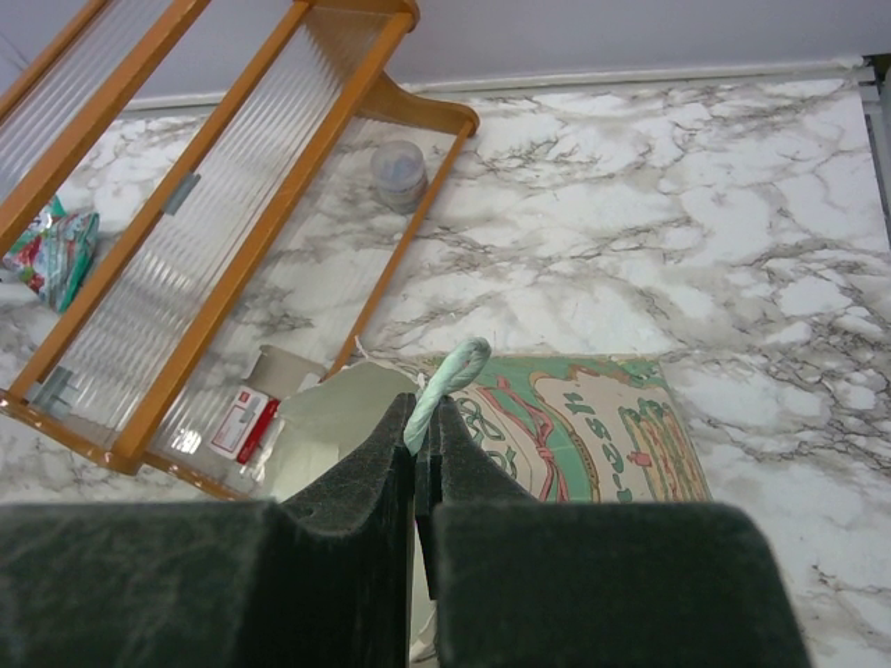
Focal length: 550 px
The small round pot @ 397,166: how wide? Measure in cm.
About 6.0 centimeters.
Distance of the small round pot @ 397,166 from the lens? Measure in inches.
Close to 23.4 inches.
